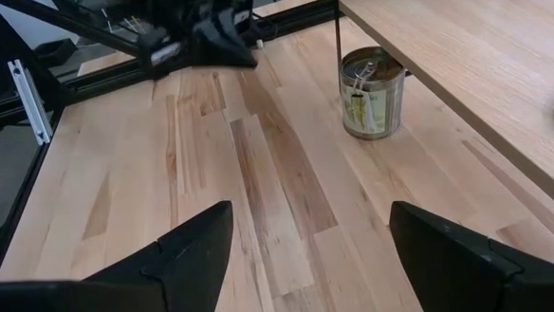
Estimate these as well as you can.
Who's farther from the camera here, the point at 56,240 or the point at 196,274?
For the point at 56,240 versus the point at 196,274, the deeper object is the point at 56,240.

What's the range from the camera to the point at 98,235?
In camera coordinates, the point at 98,235 has a depth of 0.395 meters.

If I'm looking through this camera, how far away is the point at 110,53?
In this image, the depth of the point at 110,53 is roughly 0.766 meters.

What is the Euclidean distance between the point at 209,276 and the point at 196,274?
The straight-line distance between the point at 209,276 and the point at 196,274 is 0.009 meters.

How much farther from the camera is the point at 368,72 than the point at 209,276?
The extra depth of the point at 368,72 over the point at 209,276 is 0.271 meters.

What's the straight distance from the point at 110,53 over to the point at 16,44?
A straight line from the point at 110,53 to the point at 16,44 would be 0.221 meters long.

